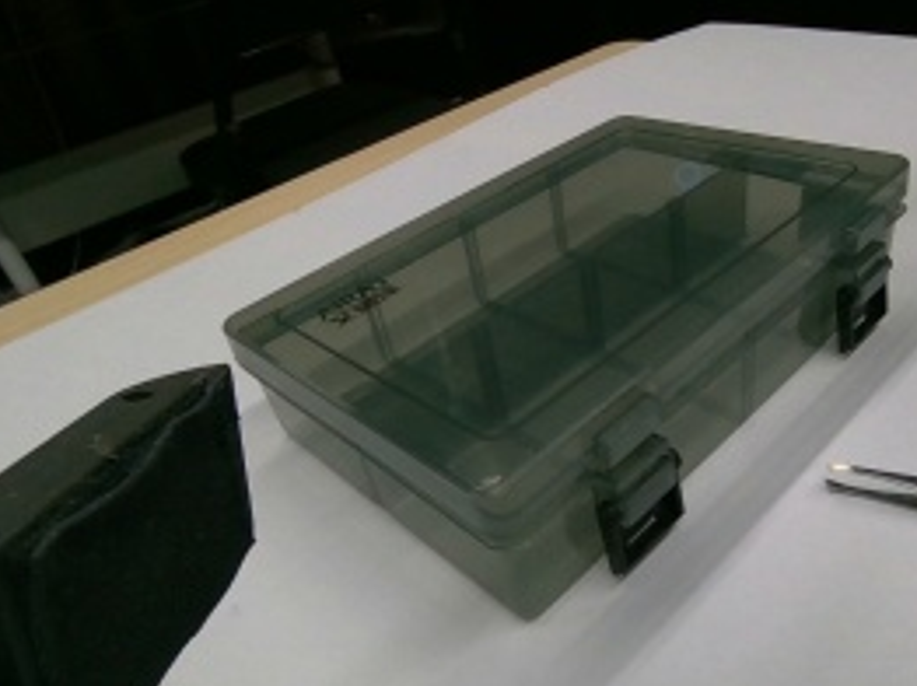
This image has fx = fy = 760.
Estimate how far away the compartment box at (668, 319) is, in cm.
24.8
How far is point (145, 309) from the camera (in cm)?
35.3
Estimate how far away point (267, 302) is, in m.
0.25
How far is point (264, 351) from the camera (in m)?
0.25
